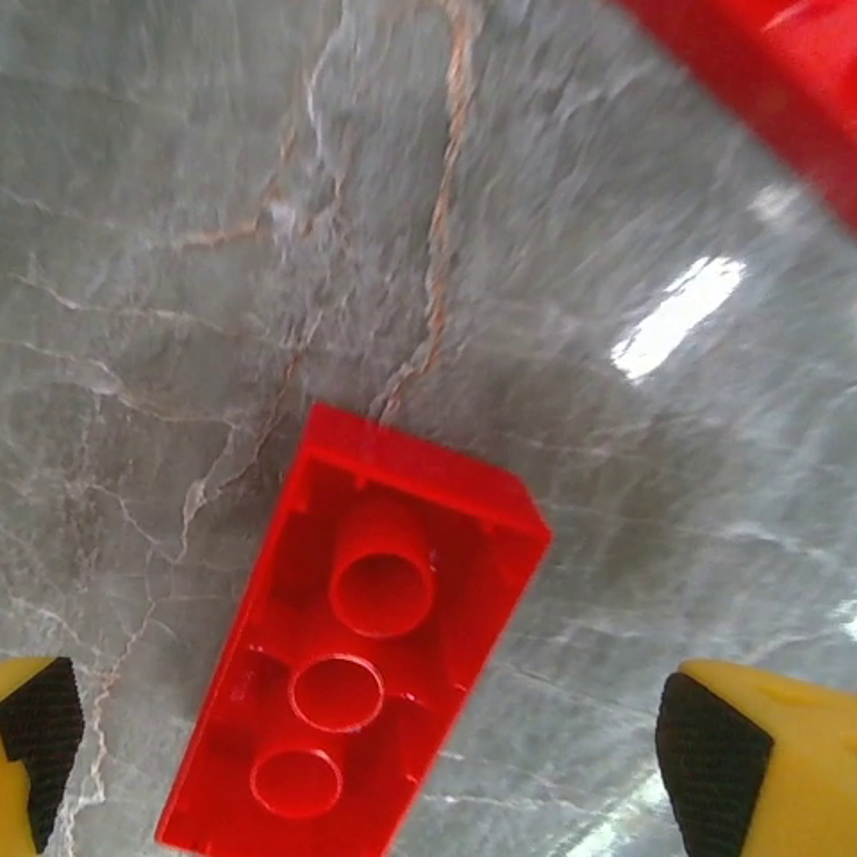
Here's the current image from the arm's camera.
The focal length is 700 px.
Is the red lego at pixel (x=359, y=670) higher or lower than the gripper's aim point in the wrist camera, and by what distance? Give it in mm. No need to be exact.
3 mm up in the tool frame.
Quick one: lateral offset from the jaws to the red lego at pixel (x=359, y=670)? Give it in mm. No need to be exact.
Looks like 1 mm left.
